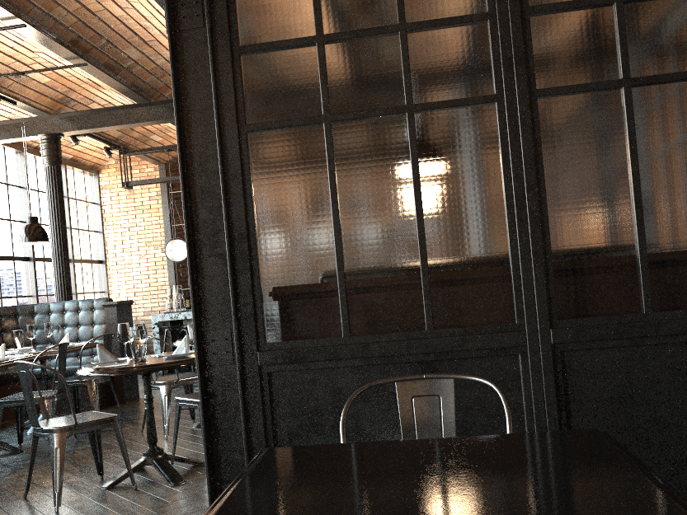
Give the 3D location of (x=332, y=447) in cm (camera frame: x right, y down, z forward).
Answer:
(-3, 45, 173)

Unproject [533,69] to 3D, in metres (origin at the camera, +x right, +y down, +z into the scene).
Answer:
(0.68, -0.68, 2.68)

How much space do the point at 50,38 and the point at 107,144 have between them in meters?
4.42

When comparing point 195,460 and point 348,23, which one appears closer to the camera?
point 348,23

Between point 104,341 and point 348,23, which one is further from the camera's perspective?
point 104,341

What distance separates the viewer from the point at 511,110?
2677mm

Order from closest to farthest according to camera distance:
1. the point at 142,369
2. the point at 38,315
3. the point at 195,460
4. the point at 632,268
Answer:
the point at 632,268 → the point at 142,369 → the point at 195,460 → the point at 38,315

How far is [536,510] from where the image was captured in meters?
1.17

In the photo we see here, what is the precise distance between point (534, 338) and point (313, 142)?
42.8 inches

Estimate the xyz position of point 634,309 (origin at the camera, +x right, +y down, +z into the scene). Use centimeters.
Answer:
(104, 19, 264)

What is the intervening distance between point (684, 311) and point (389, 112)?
127 centimetres

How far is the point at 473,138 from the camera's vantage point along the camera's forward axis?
2.71m

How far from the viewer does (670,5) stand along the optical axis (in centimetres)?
266

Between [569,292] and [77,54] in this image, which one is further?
[77,54]

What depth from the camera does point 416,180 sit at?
2.72 meters

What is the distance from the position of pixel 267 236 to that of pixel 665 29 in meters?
1.61

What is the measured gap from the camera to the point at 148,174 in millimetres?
12819

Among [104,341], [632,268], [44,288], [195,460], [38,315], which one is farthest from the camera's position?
[44,288]

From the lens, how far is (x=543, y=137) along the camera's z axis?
8.82 feet

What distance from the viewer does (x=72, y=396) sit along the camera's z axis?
302 inches

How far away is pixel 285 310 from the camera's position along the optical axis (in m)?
2.77

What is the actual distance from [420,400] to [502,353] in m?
0.63

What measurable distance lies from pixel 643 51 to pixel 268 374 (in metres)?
1.80
